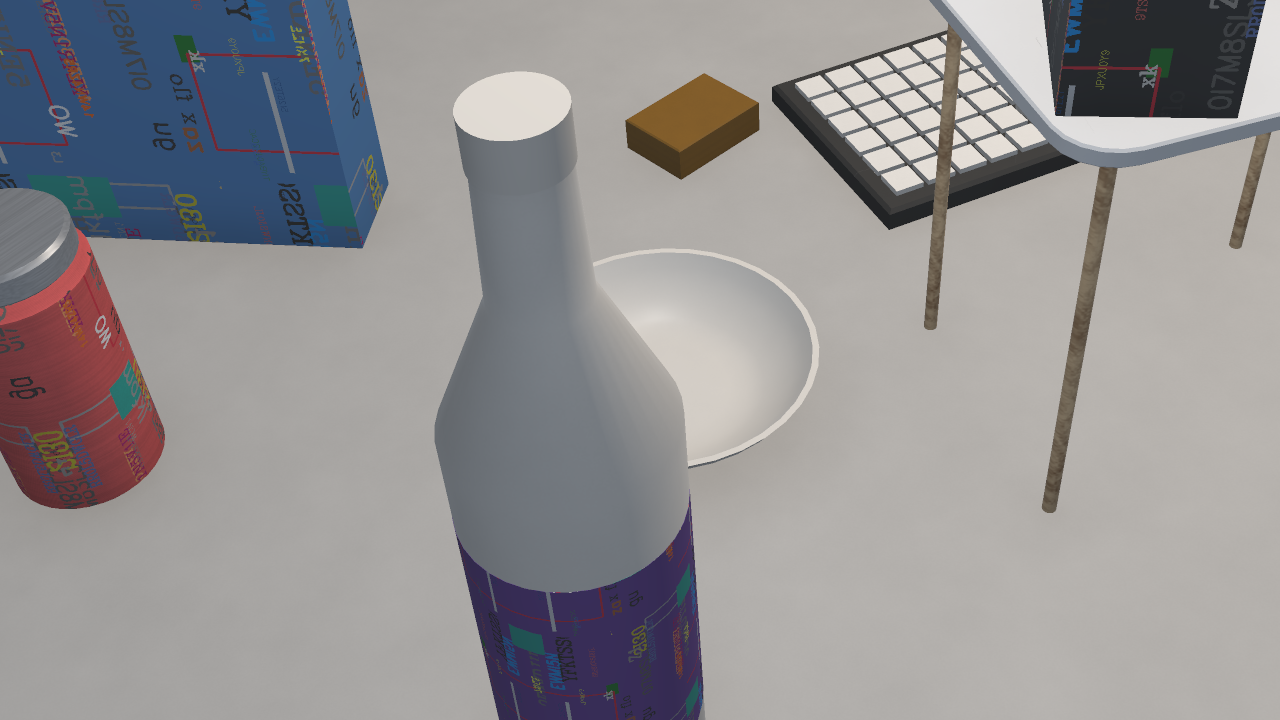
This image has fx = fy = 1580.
1. How much distance separates the camera from the bottle located at (563, 444), in inches? Reply in plain English.
Looks like 17.5in.
2. Of the spot at pixel (68, 337) and the spot at pixel (139, 24), which has the smaller depth? Reply in plain English.
Going with the spot at pixel (68, 337).
3. Nearer to camera: the spot at pixel (181, 165), or the spot at pixel (593, 370)? Reply in plain English.
The spot at pixel (593, 370) is nearer the lens.
